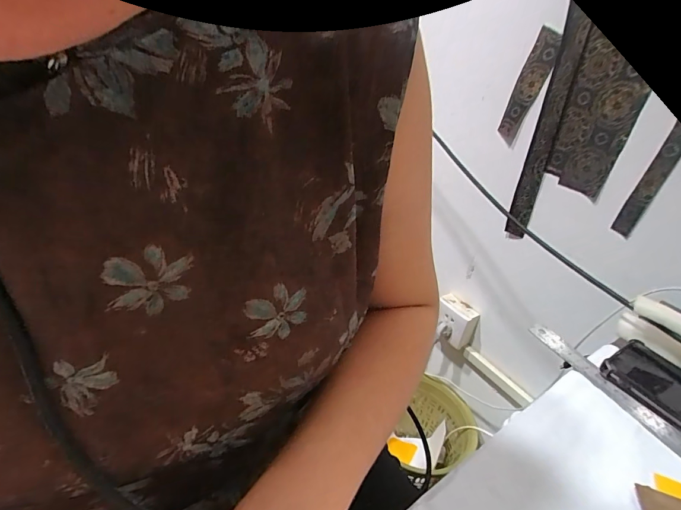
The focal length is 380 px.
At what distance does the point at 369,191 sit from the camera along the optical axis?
22.6 cm

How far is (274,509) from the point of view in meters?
0.198

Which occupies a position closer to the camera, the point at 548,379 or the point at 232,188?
the point at 232,188

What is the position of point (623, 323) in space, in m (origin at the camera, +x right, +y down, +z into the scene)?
(0.348, 0.084, 0.465)

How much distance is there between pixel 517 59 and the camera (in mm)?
681

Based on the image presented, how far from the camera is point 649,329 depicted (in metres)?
0.431

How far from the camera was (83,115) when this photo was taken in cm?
12.9

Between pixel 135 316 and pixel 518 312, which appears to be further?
pixel 518 312

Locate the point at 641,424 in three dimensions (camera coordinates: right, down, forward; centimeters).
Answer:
(27.3, 15.4, 34.3)

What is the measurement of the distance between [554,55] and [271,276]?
0.659m

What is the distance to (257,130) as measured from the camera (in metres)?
0.168

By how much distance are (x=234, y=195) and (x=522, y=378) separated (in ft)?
2.484

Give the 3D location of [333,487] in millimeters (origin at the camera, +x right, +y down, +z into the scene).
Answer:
(-4, 130, 212)

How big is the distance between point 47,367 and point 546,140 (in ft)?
2.399

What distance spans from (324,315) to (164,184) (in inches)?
4.36

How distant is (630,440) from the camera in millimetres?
326

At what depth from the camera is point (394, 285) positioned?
0.334m

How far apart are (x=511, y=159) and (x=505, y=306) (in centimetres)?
28.8

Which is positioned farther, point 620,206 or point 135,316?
point 620,206

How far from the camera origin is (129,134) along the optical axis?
0.139 meters

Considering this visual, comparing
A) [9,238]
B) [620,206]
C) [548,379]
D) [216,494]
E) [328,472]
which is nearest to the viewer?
[9,238]

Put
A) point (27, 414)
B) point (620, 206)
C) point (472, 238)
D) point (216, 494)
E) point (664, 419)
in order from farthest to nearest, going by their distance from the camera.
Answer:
point (472, 238), point (620, 206), point (664, 419), point (216, 494), point (27, 414)

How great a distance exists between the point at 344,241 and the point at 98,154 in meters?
0.123
